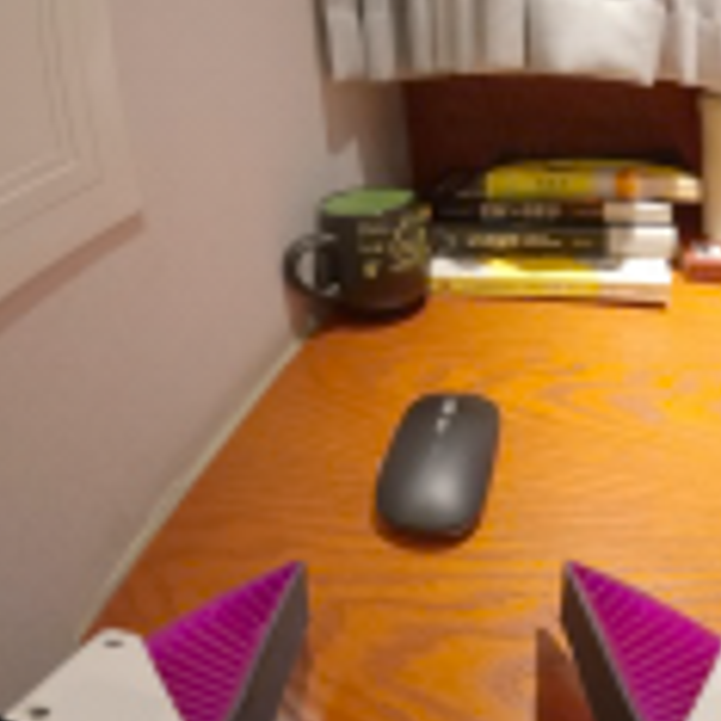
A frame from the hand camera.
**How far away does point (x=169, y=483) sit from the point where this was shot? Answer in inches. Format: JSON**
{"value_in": 12.2}

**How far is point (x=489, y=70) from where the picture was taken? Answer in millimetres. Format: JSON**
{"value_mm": 373}

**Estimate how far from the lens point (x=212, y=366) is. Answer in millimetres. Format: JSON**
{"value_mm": 346}

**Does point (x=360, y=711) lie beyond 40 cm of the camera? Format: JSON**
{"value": false}

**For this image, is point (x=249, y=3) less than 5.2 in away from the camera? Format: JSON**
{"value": false}

